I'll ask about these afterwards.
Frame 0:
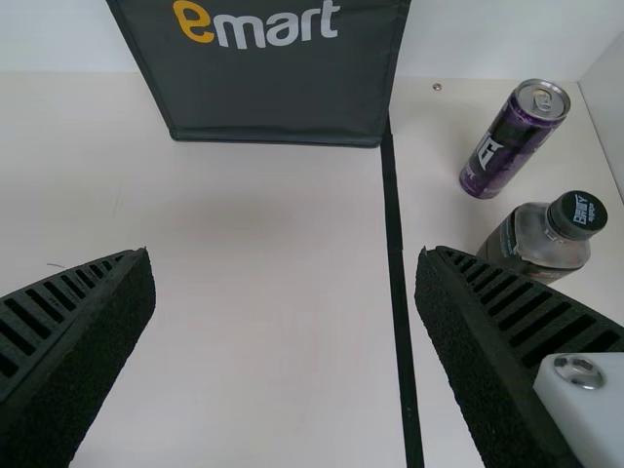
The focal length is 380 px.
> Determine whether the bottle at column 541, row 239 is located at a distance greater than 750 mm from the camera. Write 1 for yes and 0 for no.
0
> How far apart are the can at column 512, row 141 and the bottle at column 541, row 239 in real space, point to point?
124 mm
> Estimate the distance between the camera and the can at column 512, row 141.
404 mm
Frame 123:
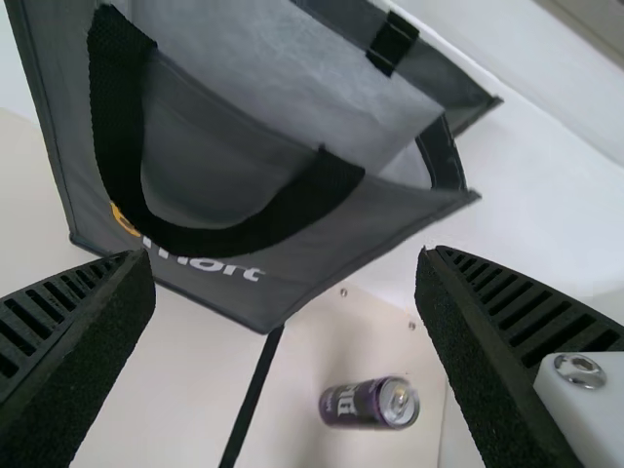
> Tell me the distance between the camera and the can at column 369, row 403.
431 mm
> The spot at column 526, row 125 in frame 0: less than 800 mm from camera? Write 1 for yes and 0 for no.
1
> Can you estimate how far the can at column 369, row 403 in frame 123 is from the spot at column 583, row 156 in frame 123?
331 mm
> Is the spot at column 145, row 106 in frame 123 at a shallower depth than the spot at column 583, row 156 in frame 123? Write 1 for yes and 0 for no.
1
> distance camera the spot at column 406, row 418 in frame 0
391 mm
